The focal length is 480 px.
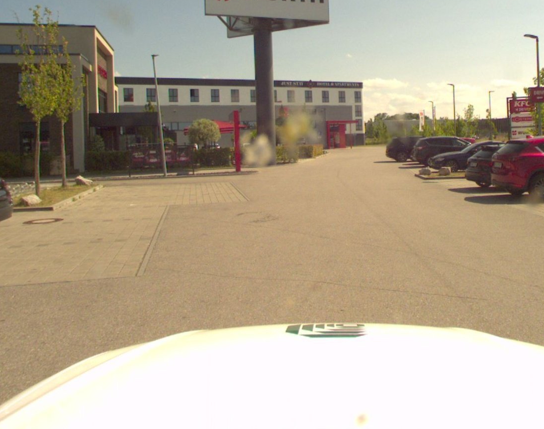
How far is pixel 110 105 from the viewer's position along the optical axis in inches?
1569

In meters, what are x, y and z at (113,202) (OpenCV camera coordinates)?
(-4.47, -0.41, 14.52)

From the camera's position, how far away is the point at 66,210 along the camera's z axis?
43.1 ft

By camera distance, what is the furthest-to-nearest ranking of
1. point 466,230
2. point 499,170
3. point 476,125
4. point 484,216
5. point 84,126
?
point 476,125 > point 84,126 > point 499,170 > point 484,216 > point 466,230

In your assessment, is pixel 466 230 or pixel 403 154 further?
pixel 403 154

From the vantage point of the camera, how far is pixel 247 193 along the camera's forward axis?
15779mm

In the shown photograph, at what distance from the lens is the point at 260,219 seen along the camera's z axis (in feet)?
33.7

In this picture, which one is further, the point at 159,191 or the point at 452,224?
the point at 159,191

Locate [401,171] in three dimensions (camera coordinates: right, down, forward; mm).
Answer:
(6669, -2190, 24060)

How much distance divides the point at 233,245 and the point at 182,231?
5.81 feet

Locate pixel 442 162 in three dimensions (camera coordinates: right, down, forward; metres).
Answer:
(7.98, -2.36, 21.58)

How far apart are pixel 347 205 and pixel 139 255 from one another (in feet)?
19.9

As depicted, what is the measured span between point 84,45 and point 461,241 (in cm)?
3130

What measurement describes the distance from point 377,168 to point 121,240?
1977 centimetres

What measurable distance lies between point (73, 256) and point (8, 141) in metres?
25.3

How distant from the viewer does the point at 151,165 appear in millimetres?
30704

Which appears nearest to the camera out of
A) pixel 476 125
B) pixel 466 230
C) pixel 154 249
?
pixel 154 249

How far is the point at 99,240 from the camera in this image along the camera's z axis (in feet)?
29.0

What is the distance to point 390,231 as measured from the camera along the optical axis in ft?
27.4

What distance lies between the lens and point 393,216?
10.00 metres

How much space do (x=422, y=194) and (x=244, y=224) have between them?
626cm

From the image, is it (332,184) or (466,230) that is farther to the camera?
(332,184)

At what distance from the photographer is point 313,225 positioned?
30.4ft
